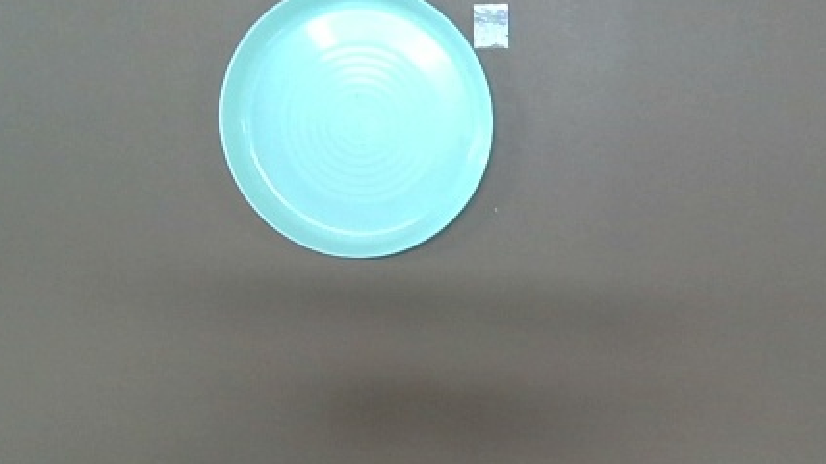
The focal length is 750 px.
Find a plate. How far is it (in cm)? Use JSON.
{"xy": [357, 97], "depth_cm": 51.2}
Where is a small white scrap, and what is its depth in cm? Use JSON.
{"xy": [490, 14], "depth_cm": 50.6}
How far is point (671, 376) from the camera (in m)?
0.551
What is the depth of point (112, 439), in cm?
55.6
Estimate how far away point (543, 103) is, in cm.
51.7
